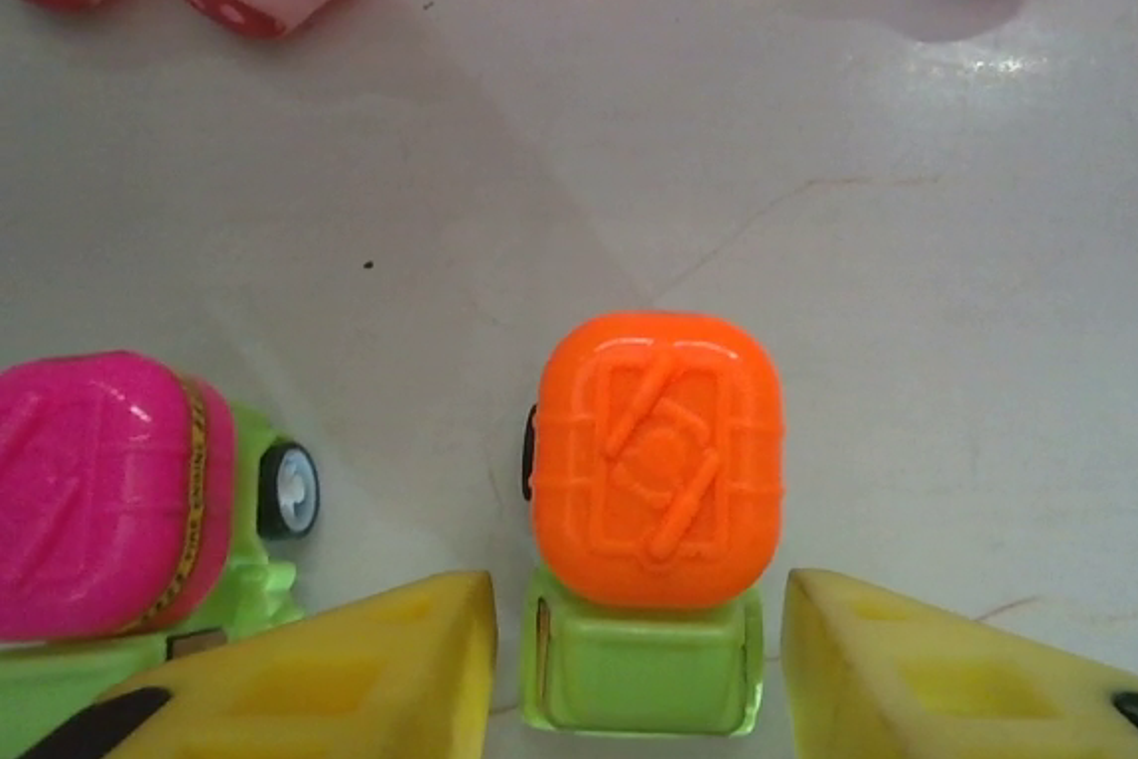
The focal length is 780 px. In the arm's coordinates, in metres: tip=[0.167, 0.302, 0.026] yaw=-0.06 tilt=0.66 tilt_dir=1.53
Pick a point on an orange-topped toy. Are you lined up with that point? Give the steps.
Orange-topped toy: at (656, 454)
Going straight down, the gripper lands at: (643, 612)
Offset right in the image ≈ 0.001 m
Offset up in the image ≈ 0.018 m
Image right, in the arm's axes = (cos(yaw), sin(yaw)) = (cos(-0.06), sin(-0.06)) = (0.998, -0.060)
Image up, in the arm's axes = (-sin(yaw), cos(yaw)) = (0.060, 0.998)
Move = offset right · image right + offset up · image up = 0.001 · (0.998, -0.060) + 0.018 · (0.060, 0.998) = (0.002, 0.018) m
New position = tip + move = (0.167, 0.302) + (0.002, 0.018) = (0.169, 0.320) m
Length of the move = √(0.002² + 0.018²) = 0.018 m
Lined up (within 0.02 m)? 0.018 < 0.02, so yes
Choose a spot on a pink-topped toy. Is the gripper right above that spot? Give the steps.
Pink-topped toy: at (100, 493)
Going straight down, the gripper lands at: (643, 612)
Offset right in the image ≈ -0.054 m
Offset up in the image ≈ 0.014 m
Image right, in the arm's axes = (cos(yaw), sin(yaw)) = (cos(-0.06), sin(-0.06)) = (0.998, -0.060)
Image up, in the arm's axes = (-sin(yaw), cos(yaw)) = (0.060, 0.998)
Move = offset right · image right + offset up · image up = -0.054 · (0.998, -0.060) + 0.014 · (0.060, 0.998) = (-0.053, 0.017) m
New position = tip + move = (0.167, 0.302) + (-0.053, 0.017) = (0.114, 0.319) m
Length of the move = √((-0.053)² + 0.017²) = 0.056 m
Lined up (within 0.02 m)? 0.056 ≥ 0.02, so no
